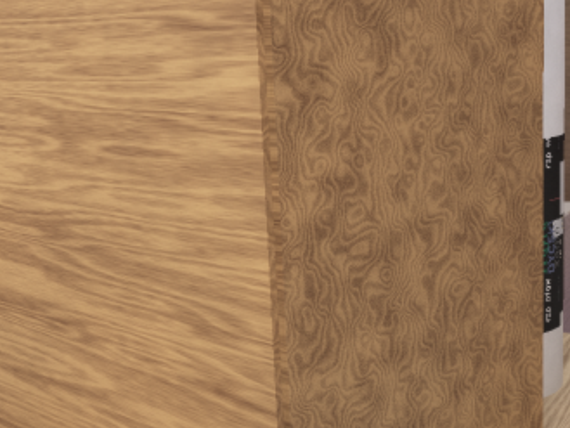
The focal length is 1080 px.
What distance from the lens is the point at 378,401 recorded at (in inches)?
18.34

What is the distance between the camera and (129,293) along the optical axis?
0.500 meters

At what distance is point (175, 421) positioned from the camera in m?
0.487

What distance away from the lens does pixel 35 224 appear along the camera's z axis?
0.558 meters

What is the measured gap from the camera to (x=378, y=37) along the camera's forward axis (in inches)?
17.49

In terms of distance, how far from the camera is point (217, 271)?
447 millimetres

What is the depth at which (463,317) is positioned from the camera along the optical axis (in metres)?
0.500

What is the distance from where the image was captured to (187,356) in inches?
18.59
